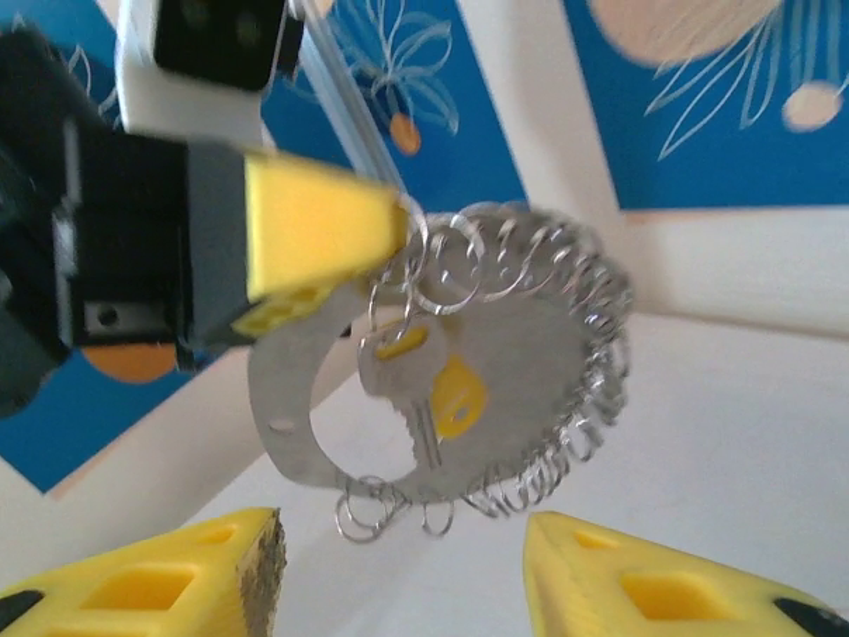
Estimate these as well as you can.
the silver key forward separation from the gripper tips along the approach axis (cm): 6.4
